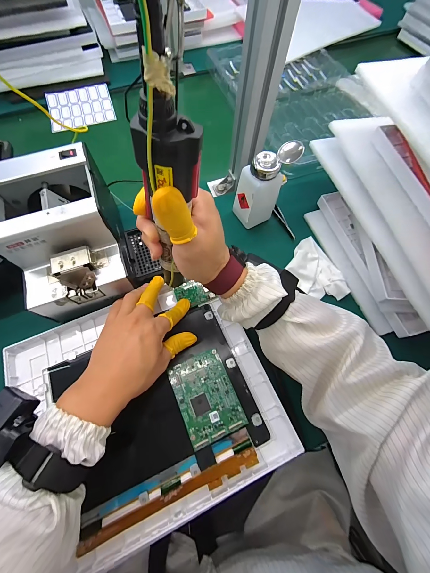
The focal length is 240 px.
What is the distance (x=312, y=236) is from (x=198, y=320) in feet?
0.808

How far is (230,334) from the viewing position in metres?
0.347

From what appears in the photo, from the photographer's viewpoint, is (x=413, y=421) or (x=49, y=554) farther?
(x=413, y=421)

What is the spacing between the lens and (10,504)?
18.1 centimetres

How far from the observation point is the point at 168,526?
267mm

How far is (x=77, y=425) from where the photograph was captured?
0.701ft

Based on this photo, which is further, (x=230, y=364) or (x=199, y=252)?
(x=230, y=364)

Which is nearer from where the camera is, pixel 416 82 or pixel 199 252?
pixel 199 252

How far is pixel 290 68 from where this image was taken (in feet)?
1.976

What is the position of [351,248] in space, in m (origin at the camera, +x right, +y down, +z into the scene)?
(0.217, -0.063, 0.394)

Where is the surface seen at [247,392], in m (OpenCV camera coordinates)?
(0.040, 0.132, 0.319)

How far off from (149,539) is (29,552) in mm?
126

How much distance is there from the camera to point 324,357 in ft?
0.824

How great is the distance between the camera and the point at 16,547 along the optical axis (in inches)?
6.87

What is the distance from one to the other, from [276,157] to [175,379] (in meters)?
0.326

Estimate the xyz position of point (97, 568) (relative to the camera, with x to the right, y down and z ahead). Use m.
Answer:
(-0.116, 0.273, 0.252)

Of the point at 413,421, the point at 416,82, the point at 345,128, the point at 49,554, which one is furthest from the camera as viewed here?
the point at 345,128

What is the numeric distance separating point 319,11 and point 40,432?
1.106m

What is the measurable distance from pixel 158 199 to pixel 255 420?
28.3 cm

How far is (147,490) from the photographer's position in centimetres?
28.4

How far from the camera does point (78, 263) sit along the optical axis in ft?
0.913

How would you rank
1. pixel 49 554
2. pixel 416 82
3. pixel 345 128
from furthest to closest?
pixel 345 128 > pixel 416 82 > pixel 49 554

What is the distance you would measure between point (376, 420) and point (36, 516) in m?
0.289
